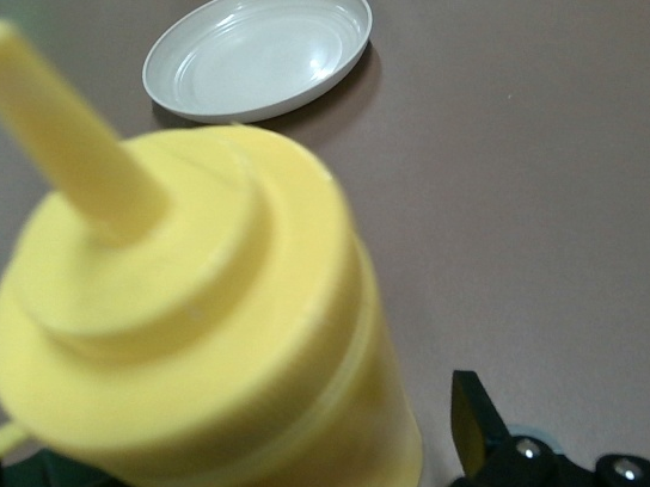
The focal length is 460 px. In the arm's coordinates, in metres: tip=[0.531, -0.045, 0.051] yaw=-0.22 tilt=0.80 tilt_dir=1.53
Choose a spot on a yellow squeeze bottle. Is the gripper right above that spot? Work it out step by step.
Yellow squeeze bottle: at (186, 336)
Spot straight below the gripper: (320, 380)
Error right in the picture ~ 0.006 m, ignoring height (the point only appears left of the landing spot because of the viewpoint)
Error up in the picture ~ -0.028 m, ignoring height (the point only appears above the landing spot because of the viewpoint)
Picture right, in the arm's axes = (cos(yaw), sin(yaw)) = (cos(-0.22), sin(-0.22)) = (0.976, -0.218)
Picture up, in the arm's axes = (-sin(yaw), cos(yaw)) = (0.218, 0.976)
Move = error right * picture right + error up * picture up = 0.006 * (0.976, -0.218) + (-0.028) * (0.218, 0.976) = (0.000, -0.029) m
Target = tip + move = (0.531, -0.045) + (0.000, -0.029) = (0.531, -0.074) m
Distance to move = sqrt(0.000**2 + (-0.029)**2) = 0.029 m
Lined up (within 0.02 m)? 0.029 >= 0.02, so no
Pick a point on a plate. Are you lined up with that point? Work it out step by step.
Plate: at (267, 48)
Spot straight below the gripper: (320, 380)
Error right in the picture ~ -0.070 m
Error up in the picture ~ 0.315 m
Picture right, in the arm's axes = (cos(yaw), sin(yaw)) = (cos(-0.22), sin(-0.22)) = (0.976, -0.218)
Picture up, in the arm's axes = (-sin(yaw), cos(yaw)) = (0.218, 0.976)
Move = error right * picture right + error up * picture up = -0.070 * (0.976, -0.218) + 0.315 * (0.218, 0.976) = (0.000, 0.323) m
Target = tip + move = (0.531, -0.045) + (0.000, 0.323) = (0.531, 0.278) m
Distance to move = sqrt(0.000**2 + 0.323**2) = 0.323 m
Lined up (within 0.02 m)? 0.323 >= 0.02, so no
